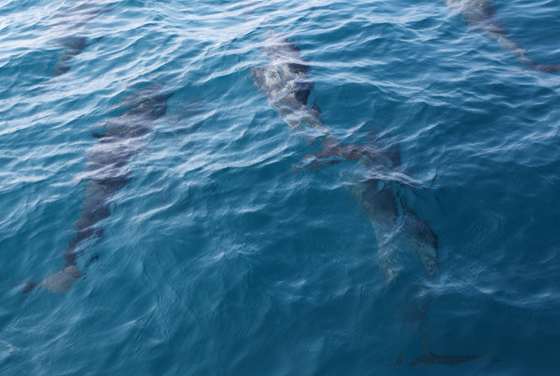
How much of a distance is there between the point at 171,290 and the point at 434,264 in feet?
11.0

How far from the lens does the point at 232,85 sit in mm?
8930

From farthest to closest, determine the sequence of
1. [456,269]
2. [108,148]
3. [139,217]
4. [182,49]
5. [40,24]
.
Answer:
1. [40,24]
2. [182,49]
3. [108,148]
4. [139,217]
5. [456,269]

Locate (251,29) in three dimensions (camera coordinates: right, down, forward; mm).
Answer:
(-808, -4521, 11508)

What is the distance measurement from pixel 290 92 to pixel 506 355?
236 inches

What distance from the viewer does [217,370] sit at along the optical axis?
14.2 ft

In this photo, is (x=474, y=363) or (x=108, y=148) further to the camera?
(x=108, y=148)

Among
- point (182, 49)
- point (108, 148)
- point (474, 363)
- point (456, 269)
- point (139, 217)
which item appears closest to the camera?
point (474, 363)

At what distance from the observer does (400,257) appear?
5.20m

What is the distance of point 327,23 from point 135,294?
29.8ft

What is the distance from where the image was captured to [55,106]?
8.88 metres

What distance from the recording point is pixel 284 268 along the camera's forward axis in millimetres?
5270

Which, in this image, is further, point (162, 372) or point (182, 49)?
point (182, 49)

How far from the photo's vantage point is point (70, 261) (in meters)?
5.70

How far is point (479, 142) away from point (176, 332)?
551 cm

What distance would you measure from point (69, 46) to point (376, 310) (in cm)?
1091

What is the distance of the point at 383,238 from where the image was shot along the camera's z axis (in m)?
5.47

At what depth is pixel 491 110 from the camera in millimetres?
7289

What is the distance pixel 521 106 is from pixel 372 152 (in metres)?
3.02

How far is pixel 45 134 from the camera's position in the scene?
26.6ft

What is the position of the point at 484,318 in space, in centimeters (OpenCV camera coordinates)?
(227, 145, 449)

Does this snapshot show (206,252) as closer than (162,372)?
No

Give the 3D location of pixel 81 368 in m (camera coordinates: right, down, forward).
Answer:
(-2.20, 1.99, 4.46)
